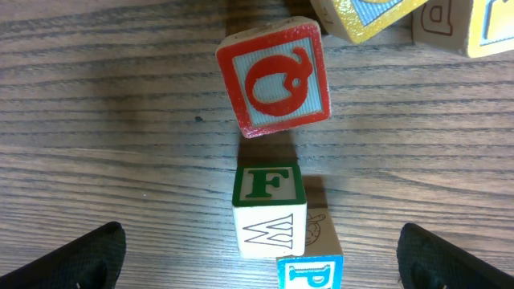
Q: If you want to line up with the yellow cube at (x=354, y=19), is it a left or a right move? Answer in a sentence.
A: I'm going with right.
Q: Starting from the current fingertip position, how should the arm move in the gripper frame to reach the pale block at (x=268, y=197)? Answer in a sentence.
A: Travel 0.5 centimetres to the right, 0.7 centimetres up and 1.4 centimetres forward.
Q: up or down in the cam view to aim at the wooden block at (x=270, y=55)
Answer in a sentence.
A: Go up.
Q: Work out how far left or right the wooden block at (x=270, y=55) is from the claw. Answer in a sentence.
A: It's 0.4 centimetres to the right.
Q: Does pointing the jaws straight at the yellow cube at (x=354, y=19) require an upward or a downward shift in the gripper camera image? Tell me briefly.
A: Needs to go up.
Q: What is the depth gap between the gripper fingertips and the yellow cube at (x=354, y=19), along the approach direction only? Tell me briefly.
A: Looks like 0.5 centimetres.
